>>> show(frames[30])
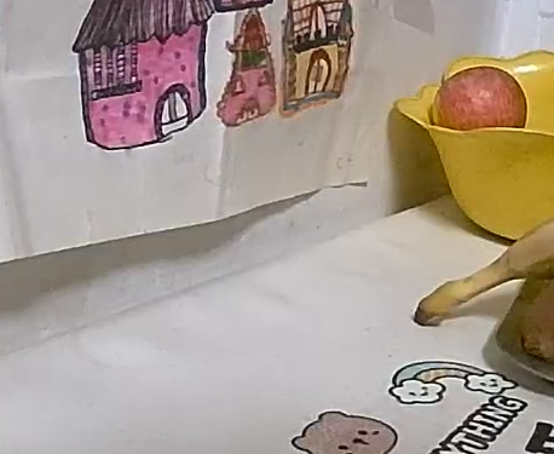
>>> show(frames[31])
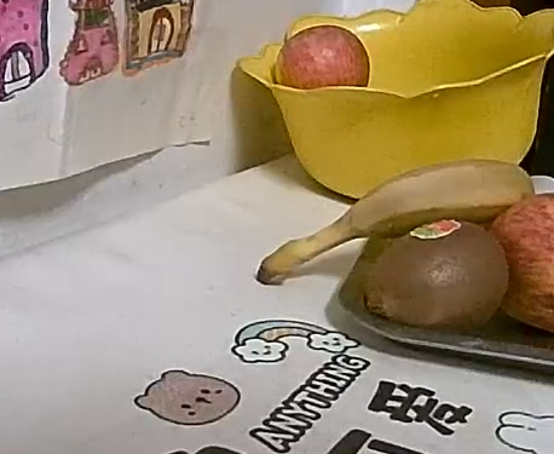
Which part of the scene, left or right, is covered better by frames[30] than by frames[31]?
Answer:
left
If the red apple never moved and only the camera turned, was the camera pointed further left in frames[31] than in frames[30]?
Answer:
no
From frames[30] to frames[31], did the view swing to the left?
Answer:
no
